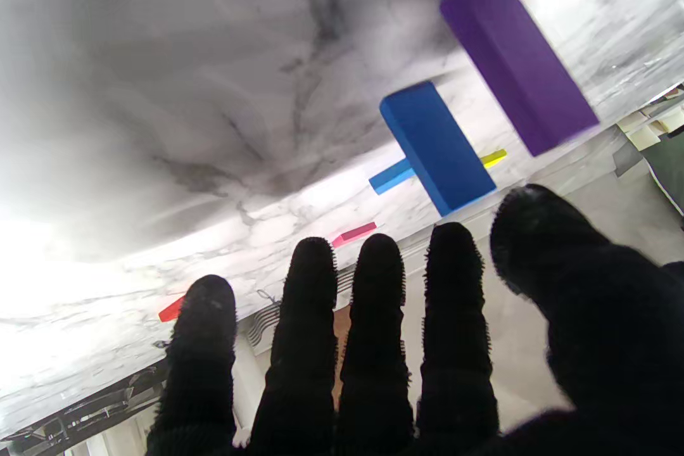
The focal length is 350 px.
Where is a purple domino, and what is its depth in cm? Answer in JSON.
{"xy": [519, 73], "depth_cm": 7.7}
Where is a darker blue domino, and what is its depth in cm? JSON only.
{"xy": [437, 145], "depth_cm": 11.1}
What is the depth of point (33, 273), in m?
0.104
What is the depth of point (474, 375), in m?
0.098
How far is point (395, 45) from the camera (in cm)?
9.0
